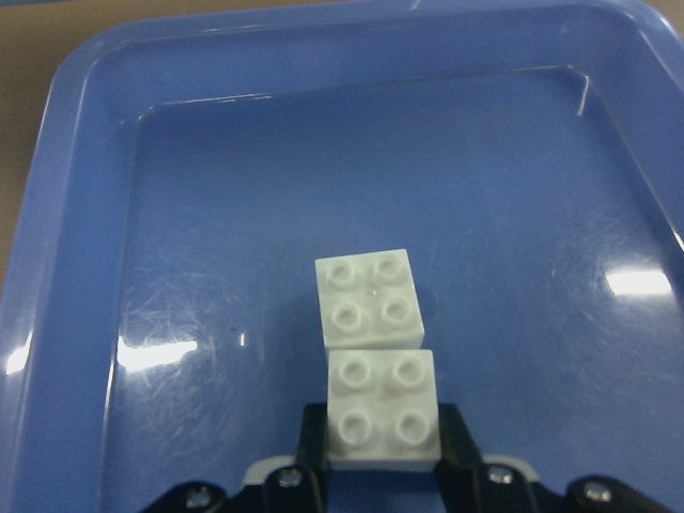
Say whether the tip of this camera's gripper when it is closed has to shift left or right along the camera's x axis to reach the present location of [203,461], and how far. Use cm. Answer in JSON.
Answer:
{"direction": "left", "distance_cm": 5.6}

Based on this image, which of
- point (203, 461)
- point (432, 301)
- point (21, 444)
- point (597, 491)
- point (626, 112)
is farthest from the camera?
point (626, 112)

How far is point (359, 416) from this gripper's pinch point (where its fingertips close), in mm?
24

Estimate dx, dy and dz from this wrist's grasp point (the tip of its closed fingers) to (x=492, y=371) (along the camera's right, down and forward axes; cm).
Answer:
(3.9, -1.8, 1.0)

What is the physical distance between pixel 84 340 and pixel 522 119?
0.666 feet

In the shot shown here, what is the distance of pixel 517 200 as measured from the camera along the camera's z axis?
0.207 metres

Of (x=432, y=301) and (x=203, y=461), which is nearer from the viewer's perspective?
(x=203, y=461)

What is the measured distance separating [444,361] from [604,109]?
0.150 m

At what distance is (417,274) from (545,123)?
10.2 centimetres

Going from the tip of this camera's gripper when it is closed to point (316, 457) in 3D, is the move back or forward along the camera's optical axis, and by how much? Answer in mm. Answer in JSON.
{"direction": "back", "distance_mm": 36}

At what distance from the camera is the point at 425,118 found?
0.232m

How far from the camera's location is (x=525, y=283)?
18.7 centimetres

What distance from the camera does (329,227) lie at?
0.201 meters

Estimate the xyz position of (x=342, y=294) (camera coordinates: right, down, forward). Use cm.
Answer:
(-0.1, 1.2, 16.3)

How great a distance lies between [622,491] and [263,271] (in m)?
0.132

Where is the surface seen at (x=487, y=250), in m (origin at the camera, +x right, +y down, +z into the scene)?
(0.056, -0.002, 0.195)

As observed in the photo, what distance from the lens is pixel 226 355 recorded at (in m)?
0.174

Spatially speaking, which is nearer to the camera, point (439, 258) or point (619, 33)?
point (439, 258)

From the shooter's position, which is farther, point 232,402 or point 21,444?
point 232,402

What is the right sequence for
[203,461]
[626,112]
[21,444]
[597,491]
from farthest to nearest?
[626,112]
[203,461]
[21,444]
[597,491]

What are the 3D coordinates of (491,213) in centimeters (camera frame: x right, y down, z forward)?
(6.0, -1.8, 20.4)

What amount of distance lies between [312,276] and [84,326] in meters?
0.080

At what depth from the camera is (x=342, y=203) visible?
20.7 cm

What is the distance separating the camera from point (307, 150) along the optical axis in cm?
22.2

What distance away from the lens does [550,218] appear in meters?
0.202

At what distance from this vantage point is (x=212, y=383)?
0.555 ft

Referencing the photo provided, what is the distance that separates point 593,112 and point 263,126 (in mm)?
154
